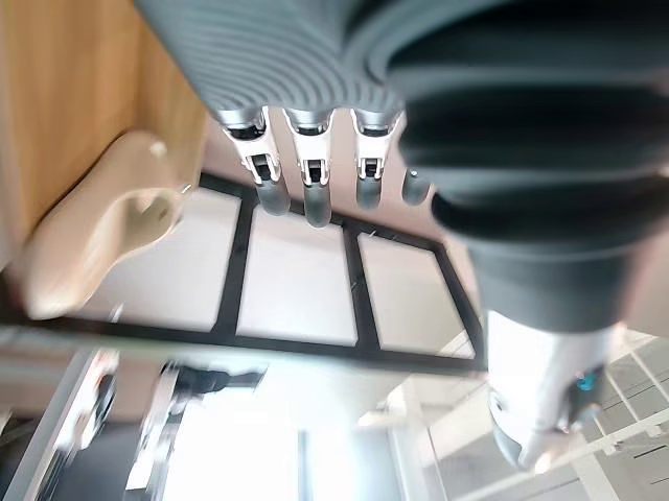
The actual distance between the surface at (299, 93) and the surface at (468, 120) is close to 1.6 in.
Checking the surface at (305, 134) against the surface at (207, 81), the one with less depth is the surface at (207, 81).
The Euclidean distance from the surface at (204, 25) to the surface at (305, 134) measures 4.0 in.
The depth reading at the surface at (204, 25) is 2.4 in.
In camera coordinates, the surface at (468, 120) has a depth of 2.4 in.
